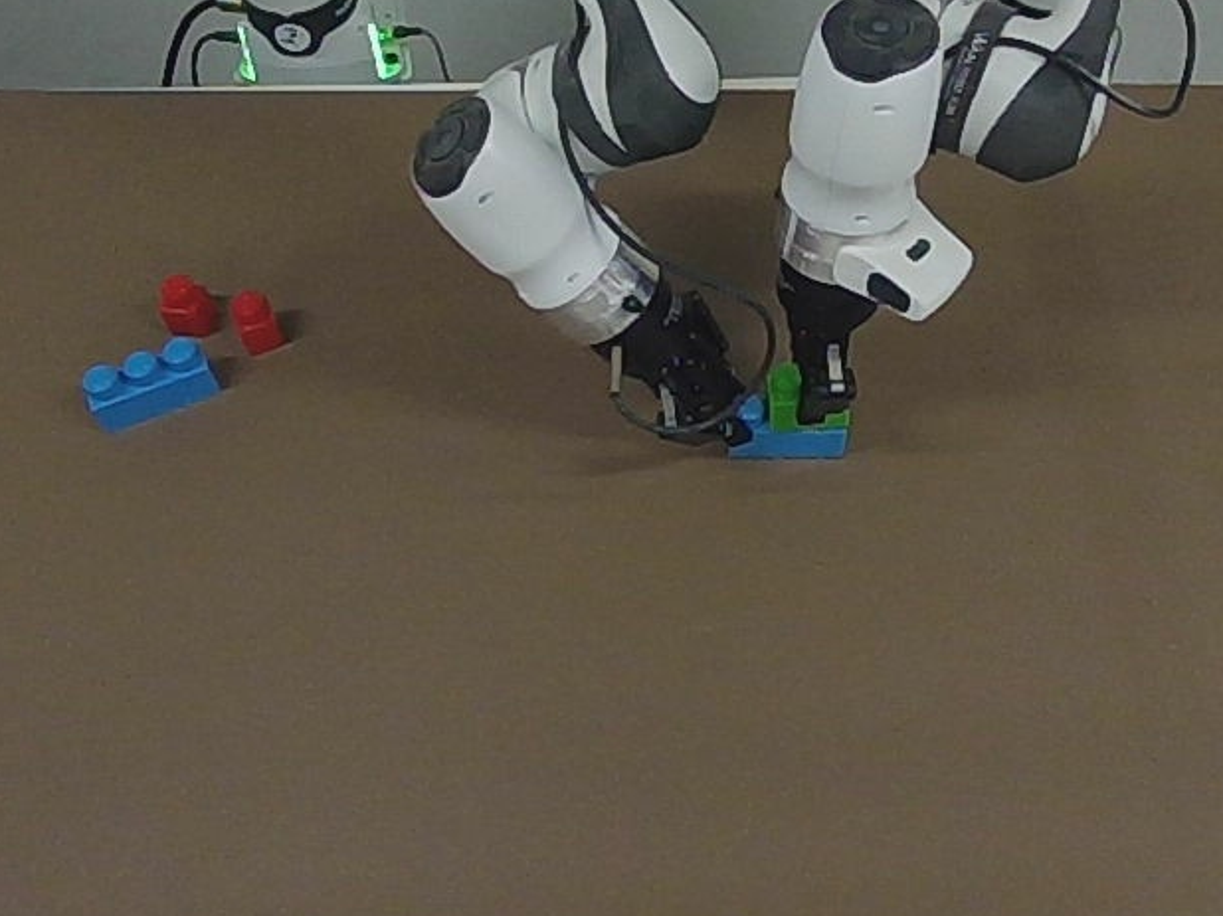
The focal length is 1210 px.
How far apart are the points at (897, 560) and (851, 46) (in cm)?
43.1
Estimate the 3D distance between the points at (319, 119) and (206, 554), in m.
0.47
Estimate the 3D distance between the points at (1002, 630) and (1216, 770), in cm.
17.0
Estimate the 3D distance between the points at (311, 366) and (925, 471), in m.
0.53
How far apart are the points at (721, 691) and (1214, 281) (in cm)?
59.2
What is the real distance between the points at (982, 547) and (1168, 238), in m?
0.38
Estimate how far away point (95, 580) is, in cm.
92.3
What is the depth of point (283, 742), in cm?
85.8
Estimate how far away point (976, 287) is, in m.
1.10
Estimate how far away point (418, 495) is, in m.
0.97
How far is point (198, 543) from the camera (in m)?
0.94
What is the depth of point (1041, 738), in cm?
87.0
